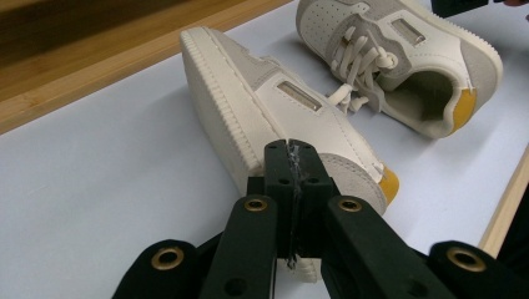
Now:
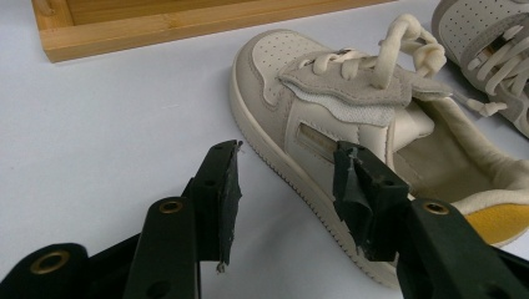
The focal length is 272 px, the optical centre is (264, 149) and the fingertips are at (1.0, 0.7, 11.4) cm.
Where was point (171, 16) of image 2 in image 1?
[32, 93]
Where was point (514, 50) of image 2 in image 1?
[355, 49]
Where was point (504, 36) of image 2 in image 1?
[345, 37]
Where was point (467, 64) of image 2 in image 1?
[330, 64]
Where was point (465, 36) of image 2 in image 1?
[322, 40]
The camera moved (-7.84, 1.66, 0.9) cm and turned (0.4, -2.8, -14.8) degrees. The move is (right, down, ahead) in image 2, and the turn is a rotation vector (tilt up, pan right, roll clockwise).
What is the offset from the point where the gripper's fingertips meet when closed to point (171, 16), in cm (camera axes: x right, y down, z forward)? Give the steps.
In image 1: (32, 93)
Lens distortion: small
With the camera's turn undone = (32, 93) rotated by (-0.4, 2.8, 14.8) degrees = (75, 44)
Parallax in x = 75 - 171 = -96 px
Pixels from centre = 75 - 264 = -189 px
Depth = (focal length × move right - pixels from centre × move ahead) / parallax = (272 × (-7.84) - (-189) × 0.9) / (-96) = (-2132.48 - (-170.1)) / (-96) = -1962.38 / (-96) = 20.4 cm
Right of the camera ≈ -7.1 cm
Down from the camera ≈ -10.1 cm
From the fingertips = (right, down, depth) - fingertips = (-7.1, -10.1, 20.4) - (1.0, 0.7, 11.4) = (-8.1, -10.8, 9.0) cm
Between the fingers? no
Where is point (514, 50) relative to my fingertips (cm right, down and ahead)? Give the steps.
In image 1: (355, 49)
Lens distortion: small
With the camera's turn undone = (355, 49) rotated by (-0.4, 2.8, 14.8) degrees = (393, 78)
Parallax in x = 393 - 514 = -121 px
Pixels from centre = 393 - 264 = 129 px
Depth = (focal length × move right - pixels from centre × move ahead) / parallax = (272 × (-7.84) - 129 × 0.9) / (-121) = (-2132.48 - 116.1) / (-121) = -2248.58 / (-121) = 18.6 cm
Right of the camera ≈ 17.3 cm
Down from the camera ≈ -6.9 cm
From the fingertips = (right, down, depth) - fingertips = (17.3, -6.9, 18.6) - (1.0, 0.7, 11.4) = (16.3, -7.6, 7.2) cm
Between the fingers? no
